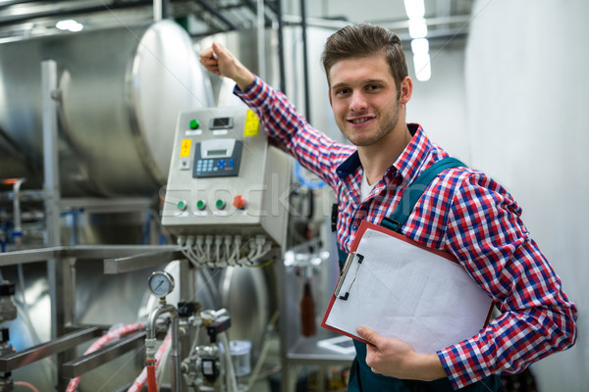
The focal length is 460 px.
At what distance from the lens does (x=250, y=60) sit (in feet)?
11.6

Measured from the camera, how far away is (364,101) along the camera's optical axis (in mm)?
1079

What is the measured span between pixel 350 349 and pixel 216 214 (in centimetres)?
113

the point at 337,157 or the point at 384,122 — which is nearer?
the point at 384,122

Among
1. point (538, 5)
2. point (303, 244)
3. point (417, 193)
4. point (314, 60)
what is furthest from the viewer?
point (314, 60)

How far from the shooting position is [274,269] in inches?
125

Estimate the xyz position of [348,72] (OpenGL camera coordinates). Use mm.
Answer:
(130, 296, -1090)

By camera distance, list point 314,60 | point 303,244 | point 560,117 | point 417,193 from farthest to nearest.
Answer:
point 314,60, point 303,244, point 560,117, point 417,193

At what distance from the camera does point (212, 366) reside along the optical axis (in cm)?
144

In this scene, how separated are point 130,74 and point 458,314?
6.02 feet

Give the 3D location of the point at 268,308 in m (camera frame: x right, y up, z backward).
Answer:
(-0.17, -0.75, -3.04)

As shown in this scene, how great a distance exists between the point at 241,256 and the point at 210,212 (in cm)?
20

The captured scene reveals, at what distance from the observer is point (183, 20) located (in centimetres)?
442

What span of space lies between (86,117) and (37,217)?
2.21 feet

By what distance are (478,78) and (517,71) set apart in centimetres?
109

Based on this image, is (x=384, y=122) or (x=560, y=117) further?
(x=560, y=117)

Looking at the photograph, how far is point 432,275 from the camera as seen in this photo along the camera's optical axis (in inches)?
38.0

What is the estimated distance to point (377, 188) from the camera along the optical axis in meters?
1.07

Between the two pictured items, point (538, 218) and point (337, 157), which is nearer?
point (337, 157)

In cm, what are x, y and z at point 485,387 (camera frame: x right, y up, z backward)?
(42, -43, -101)

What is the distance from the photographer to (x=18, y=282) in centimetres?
233

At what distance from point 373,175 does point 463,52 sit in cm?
390

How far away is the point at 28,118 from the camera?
2.33 m
